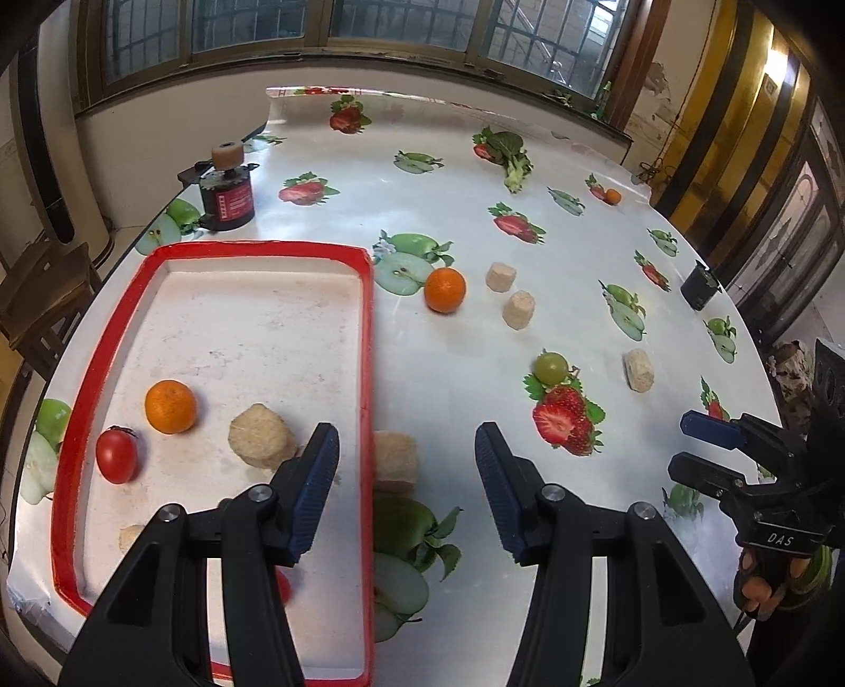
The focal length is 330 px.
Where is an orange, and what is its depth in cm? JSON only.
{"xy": [168, 401], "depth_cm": 15.2}
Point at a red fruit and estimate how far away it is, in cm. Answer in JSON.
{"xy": [303, 194], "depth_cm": 35.3}
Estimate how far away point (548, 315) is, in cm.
29.4
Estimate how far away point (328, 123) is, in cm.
47.8
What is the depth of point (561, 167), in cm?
55.1
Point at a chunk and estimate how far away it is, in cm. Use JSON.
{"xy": [517, 313], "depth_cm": 26.0}
